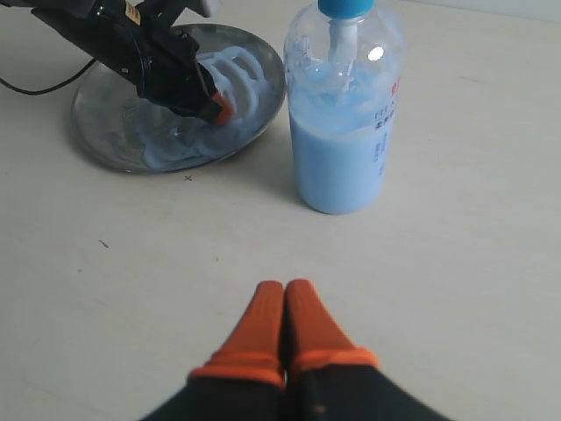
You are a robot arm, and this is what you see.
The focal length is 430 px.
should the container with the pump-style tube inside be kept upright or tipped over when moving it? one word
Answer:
Upright
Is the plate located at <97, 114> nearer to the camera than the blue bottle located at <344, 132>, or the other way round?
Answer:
blue bottle
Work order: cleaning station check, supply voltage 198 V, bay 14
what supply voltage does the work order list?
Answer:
198 V
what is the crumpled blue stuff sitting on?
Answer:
It is on the round grey dish.
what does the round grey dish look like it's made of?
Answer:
It looks like it's made of metal.
